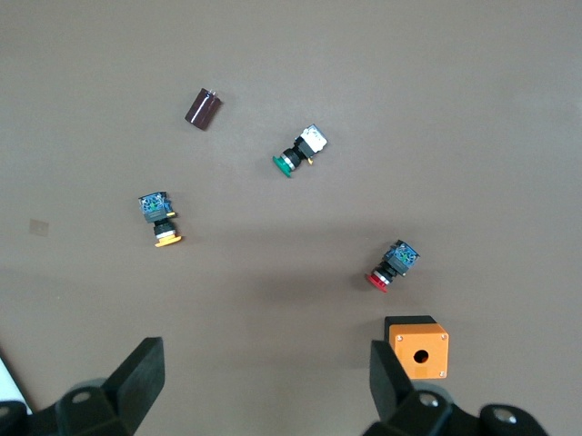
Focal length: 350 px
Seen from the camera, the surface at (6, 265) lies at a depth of 55.5 centimeters.
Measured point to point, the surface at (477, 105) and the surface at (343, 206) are 24.6 centimeters apart.
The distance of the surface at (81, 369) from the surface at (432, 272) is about 59.6 centimeters.
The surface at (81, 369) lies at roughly 58.1 centimeters from the camera.
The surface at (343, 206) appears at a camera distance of 53.7 centimeters.
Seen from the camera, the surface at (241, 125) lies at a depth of 52.0 centimeters.
